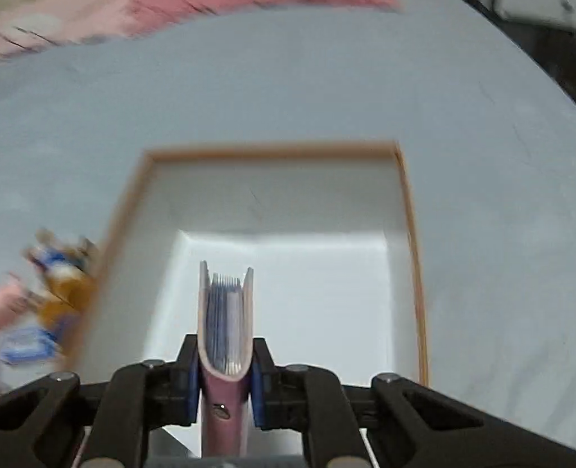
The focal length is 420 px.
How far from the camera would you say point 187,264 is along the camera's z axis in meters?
0.377

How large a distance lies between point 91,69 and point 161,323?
60.7 centimetres

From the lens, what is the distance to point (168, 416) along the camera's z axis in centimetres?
8.7

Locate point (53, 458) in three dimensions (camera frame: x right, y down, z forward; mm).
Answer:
(-42, 41, 60)

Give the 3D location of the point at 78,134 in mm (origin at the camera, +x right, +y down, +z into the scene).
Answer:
(-303, -151, 551)

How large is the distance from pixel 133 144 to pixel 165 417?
50.2 centimetres

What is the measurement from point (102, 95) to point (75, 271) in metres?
0.432

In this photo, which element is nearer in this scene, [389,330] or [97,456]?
[97,456]

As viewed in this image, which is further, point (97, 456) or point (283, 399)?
point (283, 399)

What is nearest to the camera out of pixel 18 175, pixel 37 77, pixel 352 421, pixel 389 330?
pixel 352 421

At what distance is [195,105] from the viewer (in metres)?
0.596

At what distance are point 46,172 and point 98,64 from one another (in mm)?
342

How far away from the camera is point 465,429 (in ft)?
0.216

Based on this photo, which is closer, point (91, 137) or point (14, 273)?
point (14, 273)

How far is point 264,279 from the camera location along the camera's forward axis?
14.50 inches

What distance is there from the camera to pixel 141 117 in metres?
0.574

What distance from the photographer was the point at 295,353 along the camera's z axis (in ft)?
1.047

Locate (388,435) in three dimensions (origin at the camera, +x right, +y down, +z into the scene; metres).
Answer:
(0.021, 0.041, 0.077)

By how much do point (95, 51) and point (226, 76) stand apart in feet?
1.150

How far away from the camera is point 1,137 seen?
1.826 feet

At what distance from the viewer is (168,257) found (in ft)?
1.195

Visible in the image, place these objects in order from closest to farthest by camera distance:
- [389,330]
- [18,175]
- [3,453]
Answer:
[3,453], [389,330], [18,175]

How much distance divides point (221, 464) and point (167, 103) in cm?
61.9
